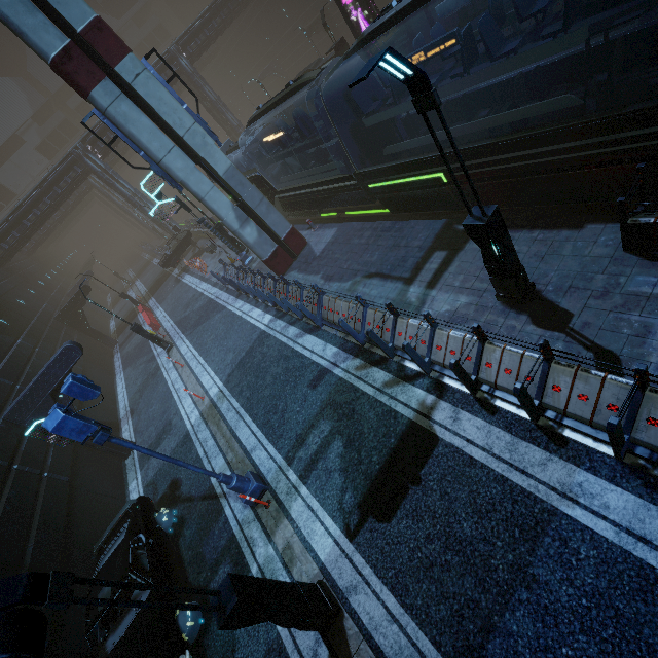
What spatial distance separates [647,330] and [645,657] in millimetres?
4544

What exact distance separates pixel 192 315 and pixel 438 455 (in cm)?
1849

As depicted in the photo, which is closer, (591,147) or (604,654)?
(604,654)

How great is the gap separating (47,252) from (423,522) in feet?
234

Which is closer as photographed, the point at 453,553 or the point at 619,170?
the point at 453,553

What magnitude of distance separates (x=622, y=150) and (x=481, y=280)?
11.3 ft

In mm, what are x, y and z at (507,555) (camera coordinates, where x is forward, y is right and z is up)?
(5113, 2772, -3523)

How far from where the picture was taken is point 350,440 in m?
8.15

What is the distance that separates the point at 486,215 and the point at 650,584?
5669 millimetres

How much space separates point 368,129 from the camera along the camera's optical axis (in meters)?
11.3

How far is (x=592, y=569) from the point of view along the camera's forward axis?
449 cm

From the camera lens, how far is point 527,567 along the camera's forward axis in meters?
4.90

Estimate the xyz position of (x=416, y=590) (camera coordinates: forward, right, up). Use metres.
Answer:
(5.59, 1.49, -4.44)

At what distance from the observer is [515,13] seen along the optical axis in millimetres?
7395

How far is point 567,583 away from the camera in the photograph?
4.56 meters

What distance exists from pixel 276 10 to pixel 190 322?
39.4 m

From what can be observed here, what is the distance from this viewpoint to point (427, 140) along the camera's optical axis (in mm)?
8922

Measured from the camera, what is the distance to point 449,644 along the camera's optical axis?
16.3 feet

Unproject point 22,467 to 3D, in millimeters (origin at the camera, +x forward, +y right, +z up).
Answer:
(11141, -10392, -4683)

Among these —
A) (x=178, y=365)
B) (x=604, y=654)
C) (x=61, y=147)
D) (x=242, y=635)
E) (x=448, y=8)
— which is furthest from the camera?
(x=61, y=147)

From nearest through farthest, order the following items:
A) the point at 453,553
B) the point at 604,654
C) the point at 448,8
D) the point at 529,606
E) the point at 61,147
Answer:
the point at 604,654 → the point at 529,606 → the point at 453,553 → the point at 448,8 → the point at 61,147

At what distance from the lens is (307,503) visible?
25.9 feet

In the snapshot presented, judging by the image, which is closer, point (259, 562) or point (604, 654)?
point (604, 654)
